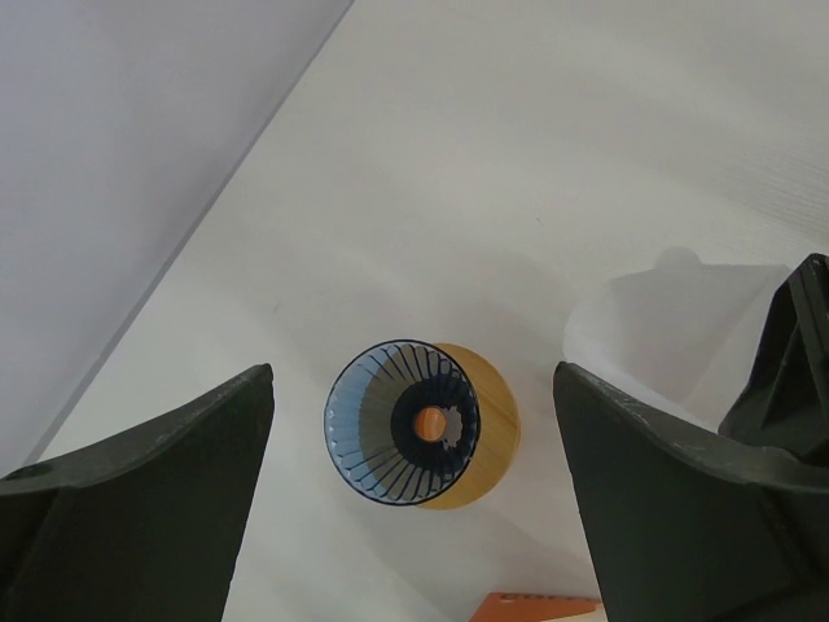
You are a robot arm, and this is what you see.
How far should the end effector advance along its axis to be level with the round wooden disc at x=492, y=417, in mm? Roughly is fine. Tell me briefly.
Around 91 millimeters forward.
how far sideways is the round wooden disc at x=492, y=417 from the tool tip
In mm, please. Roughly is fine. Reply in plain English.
Roughly 55 millimeters to the right for the round wooden disc at x=492, y=417.
